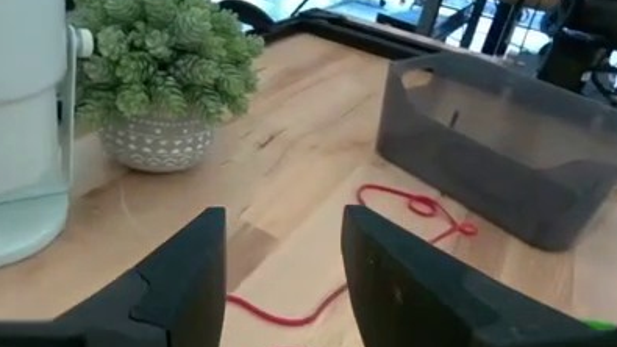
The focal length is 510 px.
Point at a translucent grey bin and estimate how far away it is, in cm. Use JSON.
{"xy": [519, 161], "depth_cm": 36.9}
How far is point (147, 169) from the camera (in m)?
0.373
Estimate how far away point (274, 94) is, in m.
0.555
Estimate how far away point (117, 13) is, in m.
0.327
